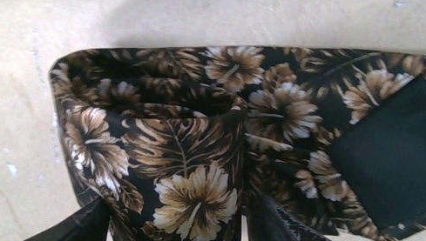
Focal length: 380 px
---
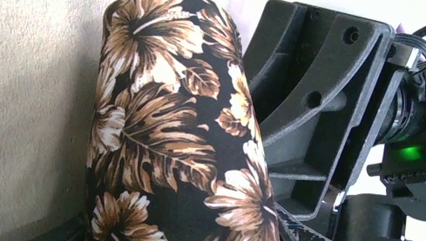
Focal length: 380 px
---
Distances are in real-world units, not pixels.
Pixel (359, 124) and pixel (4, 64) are 15.9 centimeters apart.
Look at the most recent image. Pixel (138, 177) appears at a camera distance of 9.0 centimeters.
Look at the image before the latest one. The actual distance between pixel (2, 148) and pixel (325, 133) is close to 19.1 centimeters.
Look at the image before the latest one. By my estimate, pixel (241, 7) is 15.4 centimeters from the camera.
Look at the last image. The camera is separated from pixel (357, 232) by 40.2 centimeters.
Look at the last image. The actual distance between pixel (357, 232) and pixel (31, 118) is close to 38.1 centimeters.
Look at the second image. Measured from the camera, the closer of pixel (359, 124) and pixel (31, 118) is pixel (31, 118).
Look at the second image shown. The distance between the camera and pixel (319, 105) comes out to 16.4 centimeters.
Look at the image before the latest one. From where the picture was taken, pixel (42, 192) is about 22.4 centimeters away.
